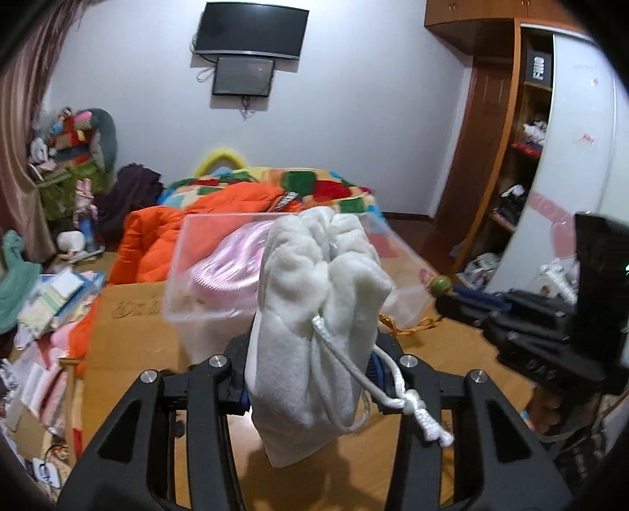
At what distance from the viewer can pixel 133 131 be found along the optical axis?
1204 mm

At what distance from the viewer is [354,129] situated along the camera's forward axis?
1766mm

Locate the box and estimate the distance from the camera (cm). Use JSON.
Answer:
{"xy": [177, 275], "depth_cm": 18.7}

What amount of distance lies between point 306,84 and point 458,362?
1.85m

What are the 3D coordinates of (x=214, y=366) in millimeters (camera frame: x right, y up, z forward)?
(-32, -36, 67)

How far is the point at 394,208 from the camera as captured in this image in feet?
7.85

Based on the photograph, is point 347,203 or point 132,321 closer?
point 132,321

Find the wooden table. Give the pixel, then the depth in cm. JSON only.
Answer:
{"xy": [130, 315], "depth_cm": 21.0}

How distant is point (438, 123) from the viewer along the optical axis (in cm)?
191.1

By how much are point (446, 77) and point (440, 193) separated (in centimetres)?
127.7

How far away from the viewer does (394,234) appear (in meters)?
0.30

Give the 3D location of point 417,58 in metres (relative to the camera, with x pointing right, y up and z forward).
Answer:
(0.910, 1.729, 1.469)

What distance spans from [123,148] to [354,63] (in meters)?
1.86

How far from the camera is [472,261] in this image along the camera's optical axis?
146.0 cm

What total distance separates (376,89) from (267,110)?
0.91 m

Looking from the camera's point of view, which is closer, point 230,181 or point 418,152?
point 230,181

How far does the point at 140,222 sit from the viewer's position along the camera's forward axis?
1.221 feet

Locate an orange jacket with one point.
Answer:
(157, 236)

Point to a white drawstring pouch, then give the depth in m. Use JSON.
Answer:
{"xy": [313, 311], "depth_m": 0.064}

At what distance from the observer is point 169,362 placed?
18.4 centimetres

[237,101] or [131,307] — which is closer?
[131,307]
